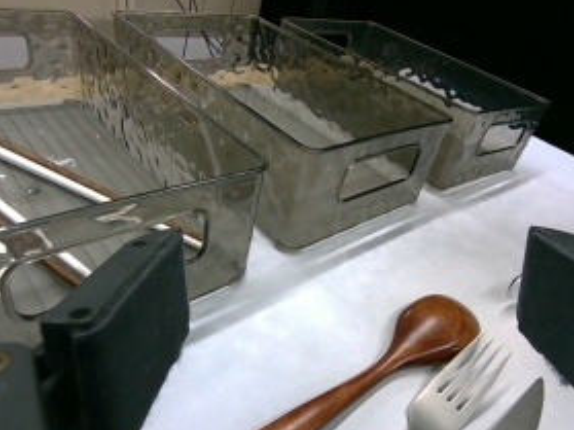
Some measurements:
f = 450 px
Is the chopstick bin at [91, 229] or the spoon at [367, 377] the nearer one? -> Pretty sure it's the chopstick bin.
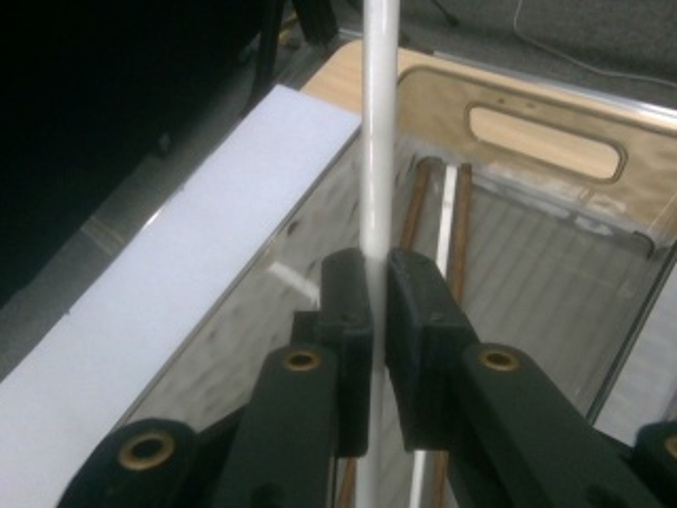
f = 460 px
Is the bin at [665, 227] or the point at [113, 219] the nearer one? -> Pretty sure it's the bin at [665, 227].
